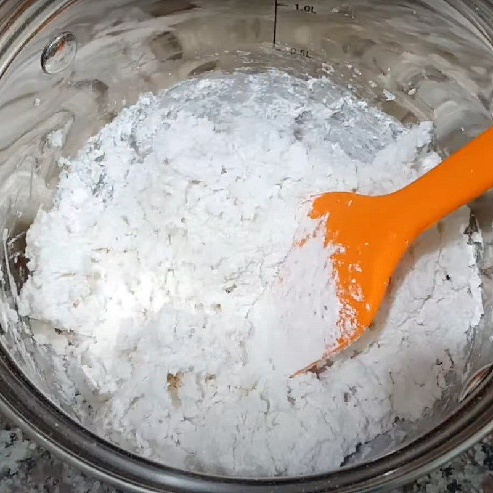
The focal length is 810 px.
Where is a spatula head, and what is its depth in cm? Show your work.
Position in the image: (360, 255)
Opposite edges: (357, 339), (363, 196)
Size in pixels = sqrt((363 - 357)**2 + (339 - 196)**2) = 143 px
Actual size ~ 5.8 cm
Distance = focal length * actual size / size in pixels = 810 * 5.8 / 143 = 32.9 cm
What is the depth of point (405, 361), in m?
0.33
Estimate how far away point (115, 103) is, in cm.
37.2
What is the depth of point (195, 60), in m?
0.38
